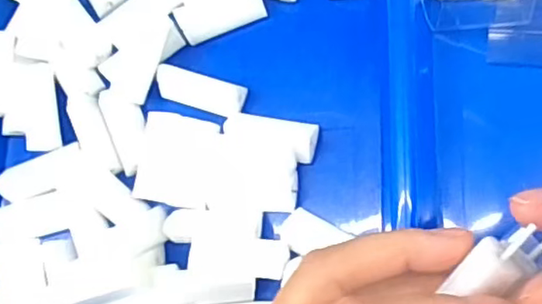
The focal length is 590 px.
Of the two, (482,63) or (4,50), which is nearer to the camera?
(482,63)

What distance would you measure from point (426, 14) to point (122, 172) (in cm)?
17.8

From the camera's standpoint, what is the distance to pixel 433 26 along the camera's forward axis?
0.298 metres

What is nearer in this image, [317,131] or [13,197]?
[317,131]

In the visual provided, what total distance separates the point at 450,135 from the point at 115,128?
0.580ft

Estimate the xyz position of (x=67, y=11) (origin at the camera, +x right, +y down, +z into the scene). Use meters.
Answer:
(-0.111, -0.078, 0.352)

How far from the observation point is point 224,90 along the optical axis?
1.044ft

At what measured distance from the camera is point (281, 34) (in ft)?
1.070

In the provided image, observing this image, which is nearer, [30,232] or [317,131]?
[317,131]

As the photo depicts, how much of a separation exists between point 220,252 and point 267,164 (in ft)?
0.159

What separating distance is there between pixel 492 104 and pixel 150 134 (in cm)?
17.6

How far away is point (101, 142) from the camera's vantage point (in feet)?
1.096

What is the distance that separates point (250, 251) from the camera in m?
0.292

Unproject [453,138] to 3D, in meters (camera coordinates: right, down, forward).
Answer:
(0.092, -0.007, 0.288)

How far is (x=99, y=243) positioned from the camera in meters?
0.311

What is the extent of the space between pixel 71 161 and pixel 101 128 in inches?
0.92

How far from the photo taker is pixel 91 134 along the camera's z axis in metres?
0.338

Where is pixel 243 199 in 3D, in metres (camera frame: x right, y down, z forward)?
(-0.013, 0.024, 0.307)

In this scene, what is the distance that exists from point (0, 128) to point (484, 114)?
0.265 metres

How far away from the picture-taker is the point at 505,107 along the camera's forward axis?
11.11 inches

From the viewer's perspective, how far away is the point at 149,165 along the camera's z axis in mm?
317
